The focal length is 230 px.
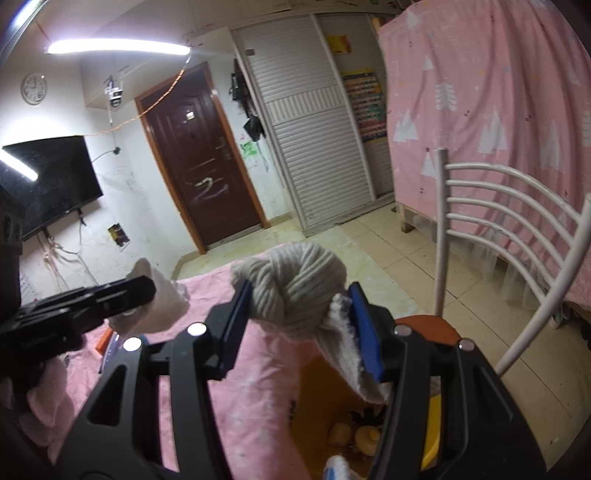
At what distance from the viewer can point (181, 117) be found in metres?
1.99

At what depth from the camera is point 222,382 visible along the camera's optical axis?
19.2cm

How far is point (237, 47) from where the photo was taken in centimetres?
133.2

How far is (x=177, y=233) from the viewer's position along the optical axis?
239.4 centimetres

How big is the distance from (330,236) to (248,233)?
108.0 centimetres

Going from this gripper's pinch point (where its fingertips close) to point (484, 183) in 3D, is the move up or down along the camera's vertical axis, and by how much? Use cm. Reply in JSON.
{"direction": "up", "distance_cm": 12.5}

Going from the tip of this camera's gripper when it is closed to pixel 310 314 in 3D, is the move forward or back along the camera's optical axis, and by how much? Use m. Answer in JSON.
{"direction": "back", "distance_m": 0.023}

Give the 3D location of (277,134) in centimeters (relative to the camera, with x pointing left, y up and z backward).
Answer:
(17.1, 78.5, -170.1)

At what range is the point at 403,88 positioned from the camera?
1.08 metres

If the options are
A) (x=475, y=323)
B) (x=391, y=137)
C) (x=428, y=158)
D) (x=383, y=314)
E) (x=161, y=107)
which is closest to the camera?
(x=383, y=314)

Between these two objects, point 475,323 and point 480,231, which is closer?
point 475,323

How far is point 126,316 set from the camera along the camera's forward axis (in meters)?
0.11

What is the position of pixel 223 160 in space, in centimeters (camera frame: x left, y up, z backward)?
(81.4, 78.2, -227.2)

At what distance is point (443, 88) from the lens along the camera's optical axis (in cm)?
81.2

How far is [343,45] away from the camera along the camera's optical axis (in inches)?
60.17

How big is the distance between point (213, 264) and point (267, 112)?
154.9 cm

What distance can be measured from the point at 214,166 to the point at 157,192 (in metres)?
0.72

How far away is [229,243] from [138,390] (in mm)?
2624

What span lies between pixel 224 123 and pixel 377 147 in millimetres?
1556

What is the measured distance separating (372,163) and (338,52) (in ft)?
3.69

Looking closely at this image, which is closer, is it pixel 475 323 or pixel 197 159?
pixel 475 323

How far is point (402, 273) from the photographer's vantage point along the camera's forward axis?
1284 mm

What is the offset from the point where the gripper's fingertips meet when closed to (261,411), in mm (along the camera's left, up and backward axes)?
(35, -124, -27)

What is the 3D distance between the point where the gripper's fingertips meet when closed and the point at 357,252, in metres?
1.56

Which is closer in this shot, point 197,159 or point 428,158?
point 428,158

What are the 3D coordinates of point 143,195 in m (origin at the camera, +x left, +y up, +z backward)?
(1.733, 0.413, -2.079)

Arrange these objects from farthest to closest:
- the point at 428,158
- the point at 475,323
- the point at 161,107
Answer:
the point at 161,107, the point at 428,158, the point at 475,323
